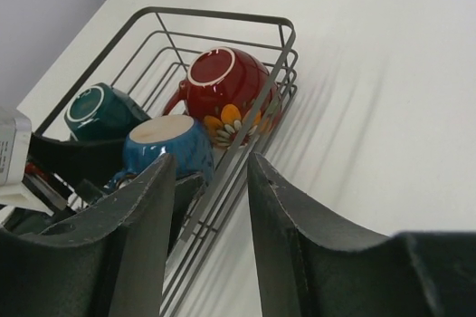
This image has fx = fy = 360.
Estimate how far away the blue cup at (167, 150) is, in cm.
32.8
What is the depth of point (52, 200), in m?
0.237
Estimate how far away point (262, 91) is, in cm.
36.7
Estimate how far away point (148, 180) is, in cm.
10.8
